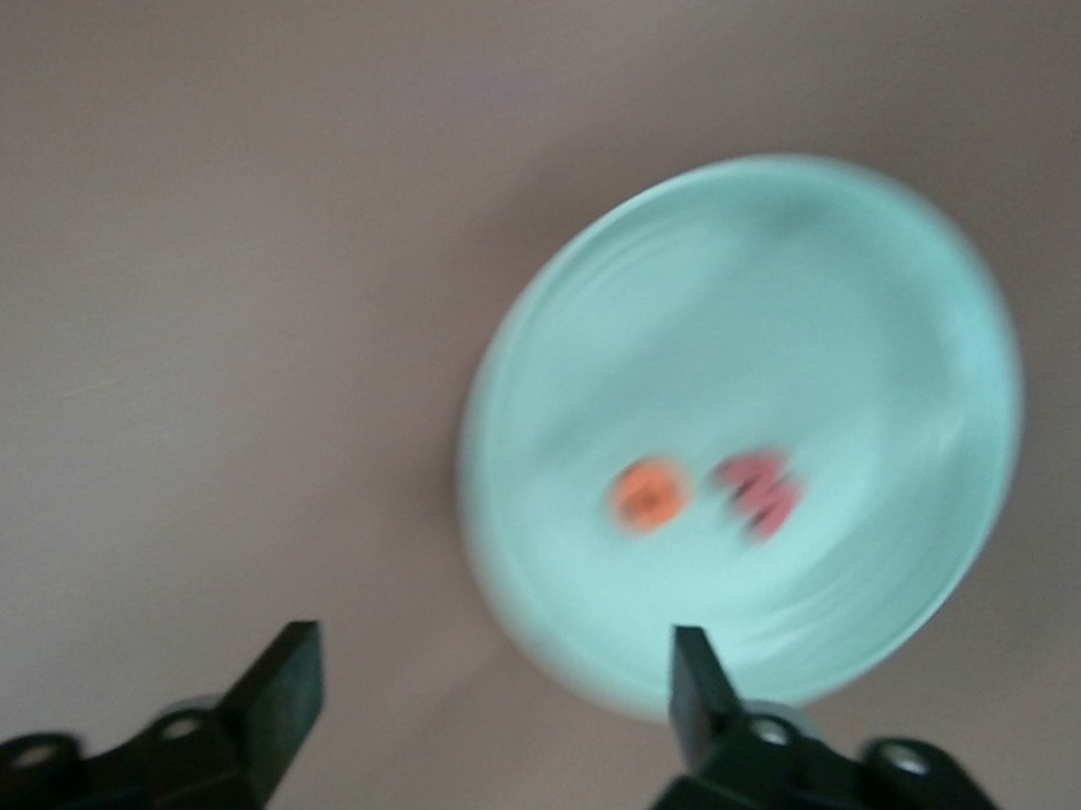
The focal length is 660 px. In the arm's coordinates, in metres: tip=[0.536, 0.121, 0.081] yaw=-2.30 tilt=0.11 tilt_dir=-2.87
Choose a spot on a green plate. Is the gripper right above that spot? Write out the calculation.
Green plate: pixel (558, 355)
Spot straight below the gripper: (494, 549)
Error right in the picture: about 0.025 m
Error up in the picture: about 0.065 m
Picture right, in the arm's axes = (cos(yaw), sin(yaw)) = (cos(-2.30), sin(-2.30)) = (-0.666, -0.746)
Picture up, in the arm's axes = (-sin(yaw), cos(yaw)) = (0.746, -0.666)
Move = error right * picture right + error up * picture up = 0.025 * (-0.666, -0.746) + 0.065 * (0.746, -0.666) = (0.032, -0.062) m
New position = tip + move = (0.536, 0.121) + (0.032, -0.062) = (0.568, 0.059) m
Distance to move = sqrt(0.032^2 + (-0.062)^2) = 0.070 m
Lined up (within 0.02 m)? 0.070 >= 0.02, so no
